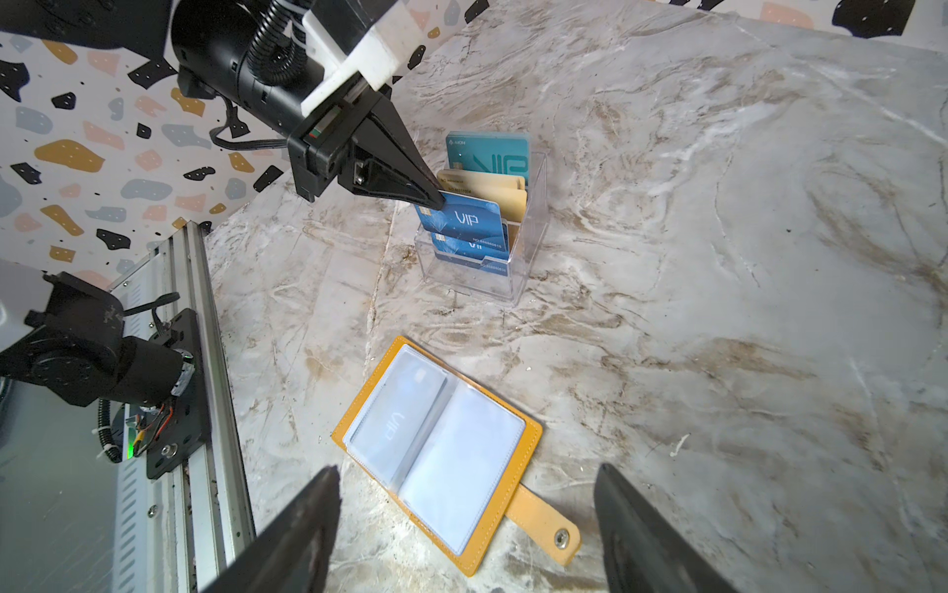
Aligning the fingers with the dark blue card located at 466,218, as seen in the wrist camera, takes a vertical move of one centimetre up.
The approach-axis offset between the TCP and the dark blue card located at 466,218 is twenty-two centimetres.
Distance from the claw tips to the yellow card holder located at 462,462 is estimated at seventeen centimetres.
